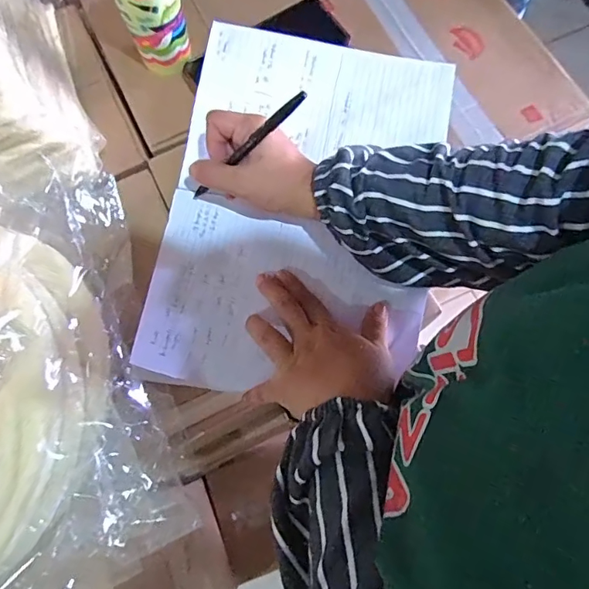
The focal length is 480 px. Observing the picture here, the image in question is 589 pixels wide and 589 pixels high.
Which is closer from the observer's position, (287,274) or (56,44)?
(287,274)

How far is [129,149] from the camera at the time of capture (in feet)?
1.559

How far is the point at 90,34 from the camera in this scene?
1.697ft

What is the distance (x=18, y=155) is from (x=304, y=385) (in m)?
0.311

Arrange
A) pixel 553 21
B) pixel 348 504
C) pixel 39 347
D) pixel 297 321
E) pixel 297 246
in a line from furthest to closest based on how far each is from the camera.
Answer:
pixel 553 21 → pixel 297 246 → pixel 297 321 → pixel 39 347 → pixel 348 504

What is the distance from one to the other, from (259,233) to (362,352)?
0.498ft

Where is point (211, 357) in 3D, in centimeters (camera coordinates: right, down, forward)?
(-7.3, 5.5, 41.9)

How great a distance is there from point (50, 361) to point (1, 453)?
0.221 feet

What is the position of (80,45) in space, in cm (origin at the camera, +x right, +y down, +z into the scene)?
(-22.8, -26.5, 50.7)

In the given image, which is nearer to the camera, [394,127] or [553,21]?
[394,127]

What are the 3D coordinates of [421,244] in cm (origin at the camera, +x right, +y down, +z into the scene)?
(10.0, -3.9, 37.5)

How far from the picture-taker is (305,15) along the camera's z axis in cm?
51.5

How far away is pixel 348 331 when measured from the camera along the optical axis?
394mm

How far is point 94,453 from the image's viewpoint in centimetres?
35.0

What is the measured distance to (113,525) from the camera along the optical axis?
13.52 inches

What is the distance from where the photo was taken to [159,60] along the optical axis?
0.477 metres

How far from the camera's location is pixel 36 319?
354mm

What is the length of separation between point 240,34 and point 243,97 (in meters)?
0.064

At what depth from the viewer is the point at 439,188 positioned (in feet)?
1.132

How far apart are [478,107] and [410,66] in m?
0.184

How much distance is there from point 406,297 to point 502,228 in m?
0.121

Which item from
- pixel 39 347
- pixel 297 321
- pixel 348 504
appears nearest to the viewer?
pixel 348 504

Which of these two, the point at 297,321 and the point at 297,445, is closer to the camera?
the point at 297,445
